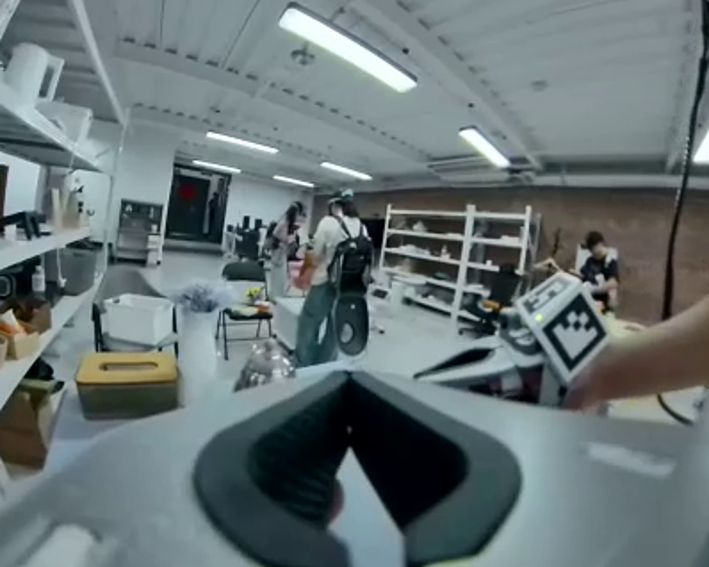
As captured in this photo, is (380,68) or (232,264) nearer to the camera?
(380,68)

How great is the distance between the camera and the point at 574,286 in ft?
0.679

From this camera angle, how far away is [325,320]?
2.054m

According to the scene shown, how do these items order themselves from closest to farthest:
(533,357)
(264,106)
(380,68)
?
(533,357) → (380,68) → (264,106)

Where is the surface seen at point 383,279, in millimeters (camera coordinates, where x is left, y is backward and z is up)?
(-578, -5249, 82)

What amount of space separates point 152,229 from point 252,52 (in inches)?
144.41

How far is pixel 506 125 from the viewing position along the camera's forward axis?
8.090ft

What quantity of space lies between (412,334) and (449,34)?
3.351 meters

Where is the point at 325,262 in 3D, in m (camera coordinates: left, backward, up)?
(0.205, -1.872, 0.142)

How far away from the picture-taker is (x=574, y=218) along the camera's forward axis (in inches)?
132.18

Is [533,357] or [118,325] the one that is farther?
[118,325]

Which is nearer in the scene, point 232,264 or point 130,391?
point 130,391

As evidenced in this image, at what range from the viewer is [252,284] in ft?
8.165

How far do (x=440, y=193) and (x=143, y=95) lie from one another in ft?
17.336

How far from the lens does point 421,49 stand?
1514 mm

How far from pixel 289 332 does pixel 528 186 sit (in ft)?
13.845

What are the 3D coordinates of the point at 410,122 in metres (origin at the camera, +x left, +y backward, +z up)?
(-0.801, -3.238, 2.195)

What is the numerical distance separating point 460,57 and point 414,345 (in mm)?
3103

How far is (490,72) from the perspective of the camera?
6.091 ft

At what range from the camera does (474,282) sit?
14.629 ft

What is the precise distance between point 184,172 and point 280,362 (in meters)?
4.721

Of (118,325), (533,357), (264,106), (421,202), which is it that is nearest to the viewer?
(533,357)

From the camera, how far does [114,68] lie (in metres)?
1.859
